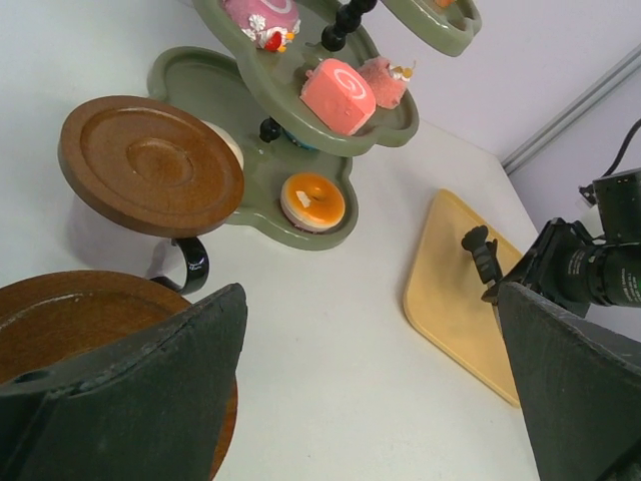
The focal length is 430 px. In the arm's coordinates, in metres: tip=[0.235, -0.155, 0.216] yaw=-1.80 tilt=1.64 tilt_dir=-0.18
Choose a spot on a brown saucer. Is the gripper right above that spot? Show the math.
Brown saucer: at (151, 169)
Going straight down, the gripper lands at: (171, 457)
Gap right in the image ≈ -0.086 m
Gap up in the image ≈ 0.130 m
Image right, in the arm's axes = (cos(yaw), sin(yaw)) = (cos(-1.80), sin(-1.80)) = (-0.227, -0.974)
Image up, in the arm's axes = (-sin(yaw), cos(yaw)) = (0.974, -0.227)
Move = gap right × image right + gap up × image up = -0.086 × (-0.227, -0.974) + 0.130 × (0.974, -0.227) = (0.146, 0.054) m
Goal = tip + move = (0.235, -0.155) + (0.146, 0.054) = (0.381, -0.101) m
Distance to move = √(0.146² + 0.054²) = 0.156 m
Lined up (within 0.02 m)? 0.156 ≥ 0.02, so no
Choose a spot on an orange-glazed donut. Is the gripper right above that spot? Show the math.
Orange-glazed donut: at (310, 195)
Going straight down, the gripper lands at: (171, 457)
Gap right in the image ≈ 0.050 m
Gap up in the image ≈ 0.257 m
Image right, in the arm's axes = (cos(yaw), sin(yaw)) = (cos(-1.80), sin(-1.80)) = (-0.227, -0.974)
Image up, in the arm's axes = (-sin(yaw), cos(yaw)) = (0.974, -0.227)
Move = gap right × image right + gap up × image up = 0.050 × (-0.227, -0.974) + 0.257 × (0.974, -0.227) = (0.239, -0.107) m
Goal = tip + move = (0.235, -0.155) + (0.239, -0.107) = (0.474, -0.262) m
Distance to move = √(0.239² + (-0.107)²) = 0.262 m
Lined up (within 0.02 m)? 0.262 ≥ 0.02, so no
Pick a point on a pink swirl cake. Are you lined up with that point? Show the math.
Pink swirl cake: at (281, 24)
Going straight down, the gripper lands at: (171, 457)
Gap right in the image ≈ -0.055 m (measured parallel to the ground, though from here the point appears right of the landing spot)
Gap up in the image ≈ 0.275 m
Image right, in the arm's axes = (cos(yaw), sin(yaw)) = (cos(-1.80), sin(-1.80)) = (-0.227, -0.974)
Image up, in the arm's axes = (-sin(yaw), cos(yaw)) = (0.974, -0.227)
Move = gap right × image right + gap up × image up = -0.055 × (-0.227, -0.974) + 0.275 × (0.974, -0.227) = (0.280, -0.009) m
Goal = tip + move = (0.235, -0.155) + (0.280, -0.009) = (0.515, -0.164) m
Distance to move = √(0.280² + (-0.009)²) = 0.280 m
Lined up (within 0.02 m)? 0.280 ≥ 0.02, so no
